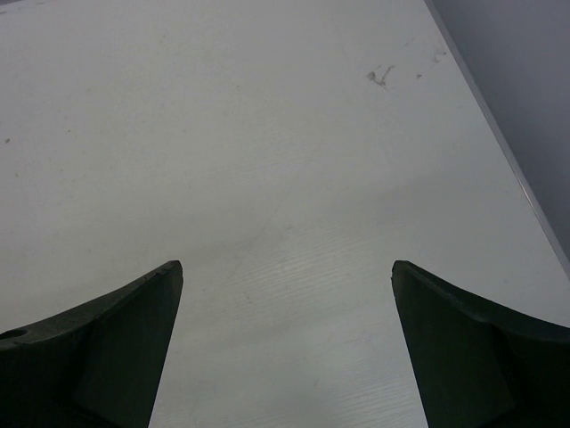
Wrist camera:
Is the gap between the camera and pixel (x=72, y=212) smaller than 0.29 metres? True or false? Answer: False
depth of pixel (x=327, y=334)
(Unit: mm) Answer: Depth: 328 millimetres.
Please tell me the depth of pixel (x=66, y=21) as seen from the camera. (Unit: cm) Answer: Pixel (x=66, y=21) sits about 43.8 centimetres away.
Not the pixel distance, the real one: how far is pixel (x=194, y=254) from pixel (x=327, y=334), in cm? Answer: Approximately 15.2 centimetres.
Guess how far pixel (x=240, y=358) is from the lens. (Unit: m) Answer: It's about 0.324 metres away.
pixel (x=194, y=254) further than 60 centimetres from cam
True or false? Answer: False
